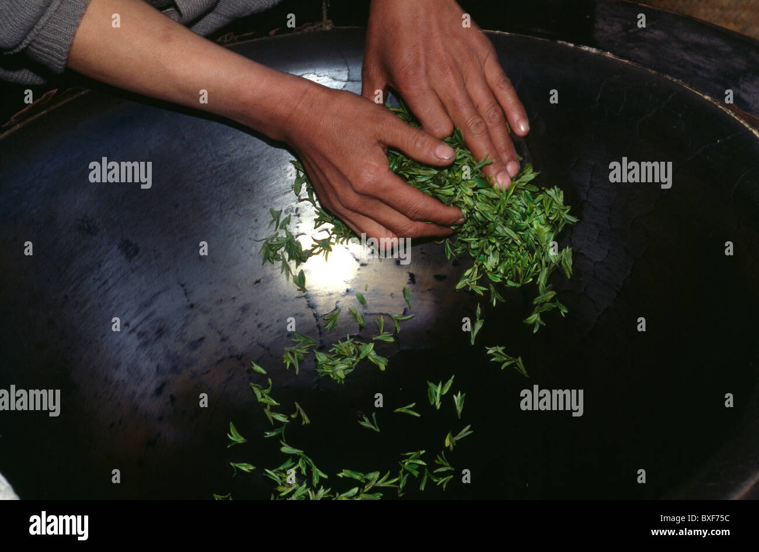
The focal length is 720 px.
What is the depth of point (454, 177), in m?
0.52
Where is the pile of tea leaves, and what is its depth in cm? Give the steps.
Pixel: (482, 235)
Opposite edges: (272, 210), (571, 249)
Size in the image = √((571 - 272)² + (249 - 210)²) = 302 px
Real size ≈ 22.0 cm
Depth = focal length · real size / size in the image = 720 · 22.0 / 302 = 52.5 cm
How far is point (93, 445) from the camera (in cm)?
46.7
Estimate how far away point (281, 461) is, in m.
0.50
